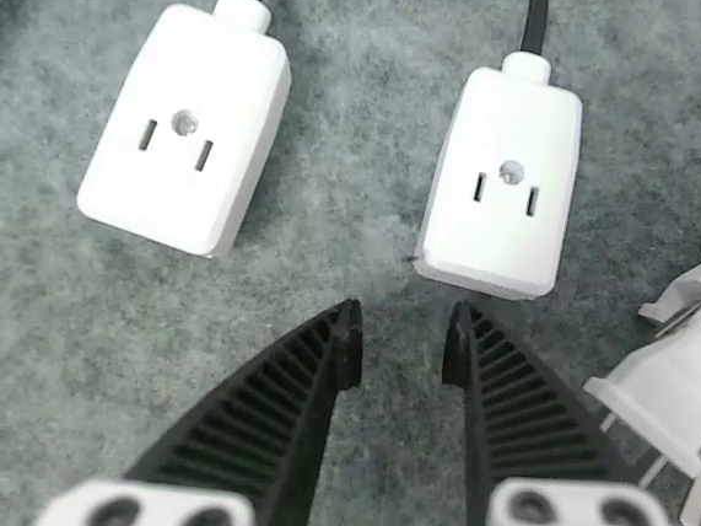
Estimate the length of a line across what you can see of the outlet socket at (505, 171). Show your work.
Physical size: about 3.1 cm
Edges: (440, 155), (572, 189)
Size in pixels = sqrt((572 - 440)^2 + (189 - 155)^2) = 136 px
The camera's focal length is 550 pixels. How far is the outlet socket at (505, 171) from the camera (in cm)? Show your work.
Depth = focal length * physical size / size in pixels = 550 * 3.1 / 136 = 12.5 cm
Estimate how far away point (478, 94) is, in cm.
12.9
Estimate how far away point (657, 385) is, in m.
0.112
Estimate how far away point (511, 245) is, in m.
0.123
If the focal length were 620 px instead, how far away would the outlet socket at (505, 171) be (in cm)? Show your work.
Depth = focal length * physical size / size in pixels = 620 * 3.1 / 136 = 14.1 cm
